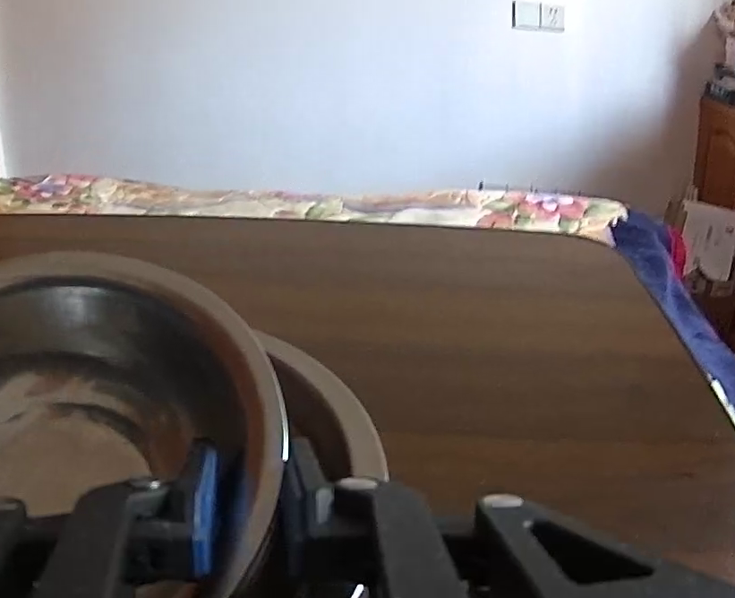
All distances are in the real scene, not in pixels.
- Now find how far point 407,398 is from point 384,333.
- 0.056 metres
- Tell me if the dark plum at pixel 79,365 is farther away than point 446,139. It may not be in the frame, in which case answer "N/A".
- N/A
- Where along the depth axis is the steel bowl at pixel 69,375, counting from the camera? It may not be in the frame, in which case answer "N/A".
- 0.170 metres
- How far into the scene is point 414,559, counting from the camera?
- 0.071 metres
